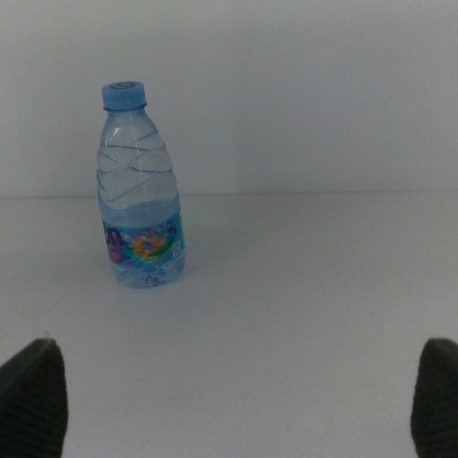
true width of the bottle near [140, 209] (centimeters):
6.2
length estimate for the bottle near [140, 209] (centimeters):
16.5
